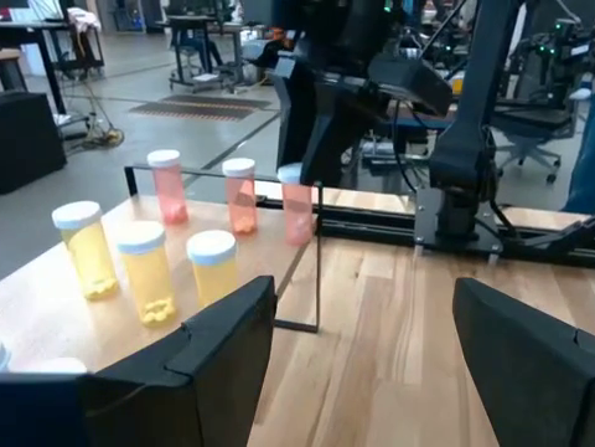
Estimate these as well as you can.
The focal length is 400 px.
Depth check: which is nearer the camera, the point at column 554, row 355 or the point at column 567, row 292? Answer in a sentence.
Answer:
Of the point at column 554, row 355 and the point at column 567, row 292, nearest the camera position is the point at column 554, row 355.
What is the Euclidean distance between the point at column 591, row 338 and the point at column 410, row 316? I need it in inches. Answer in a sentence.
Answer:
Going straight from the point at column 591, row 338 to the point at column 410, row 316 covers 16.4 inches.
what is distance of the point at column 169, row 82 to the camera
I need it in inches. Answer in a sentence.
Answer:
The range from the camera to the point at column 169, row 82 is 215.8 inches.
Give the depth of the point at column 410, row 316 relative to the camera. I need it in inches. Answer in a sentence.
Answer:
From where the picture was taken, the point at column 410, row 316 is about 18.3 inches away.
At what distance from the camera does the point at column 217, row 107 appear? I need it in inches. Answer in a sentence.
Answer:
The image puts the point at column 217, row 107 at a depth of 187.3 inches.
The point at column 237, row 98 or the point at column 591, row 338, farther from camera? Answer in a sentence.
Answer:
Depth comparison of the point at column 237, row 98 and the point at column 591, row 338: the farther is the point at column 237, row 98.
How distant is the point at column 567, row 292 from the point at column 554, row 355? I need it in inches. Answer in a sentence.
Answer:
The estimated distance from the point at column 567, row 292 to the point at column 554, row 355 is 20.8 inches.
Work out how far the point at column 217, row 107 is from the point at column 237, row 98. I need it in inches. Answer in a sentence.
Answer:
Measured in 3D, the distance from the point at column 217, row 107 to the point at column 237, row 98 is 17.0 inches.
